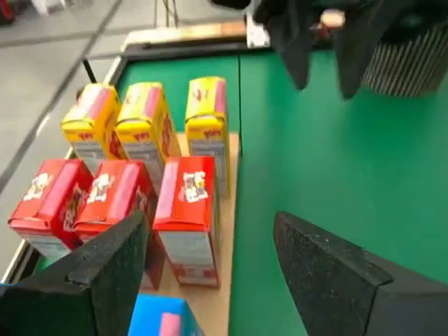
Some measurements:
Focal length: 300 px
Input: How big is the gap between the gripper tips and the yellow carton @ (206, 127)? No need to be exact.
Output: 19 cm
